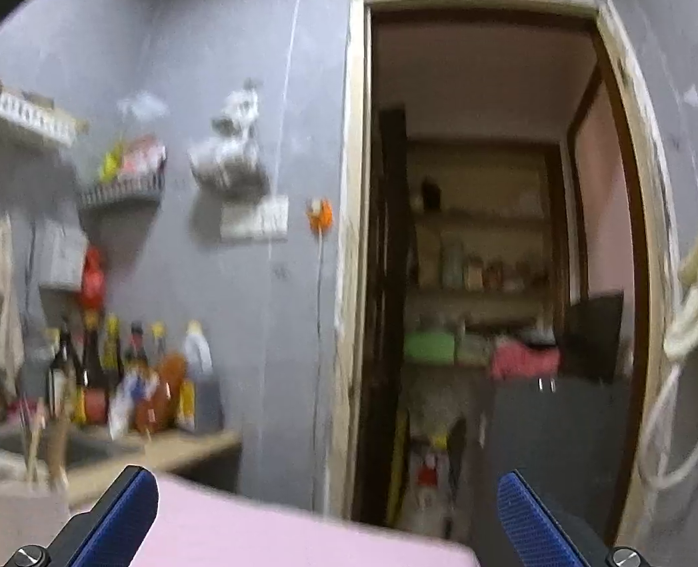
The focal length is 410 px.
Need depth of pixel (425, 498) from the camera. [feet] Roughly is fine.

5

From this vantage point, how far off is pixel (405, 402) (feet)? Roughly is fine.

7

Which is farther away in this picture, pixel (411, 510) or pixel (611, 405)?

pixel (411, 510)

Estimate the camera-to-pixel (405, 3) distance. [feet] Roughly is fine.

3

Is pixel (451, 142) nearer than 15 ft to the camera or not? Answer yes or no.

yes

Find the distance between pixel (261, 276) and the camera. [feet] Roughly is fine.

3

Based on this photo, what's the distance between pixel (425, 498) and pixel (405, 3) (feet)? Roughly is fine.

6

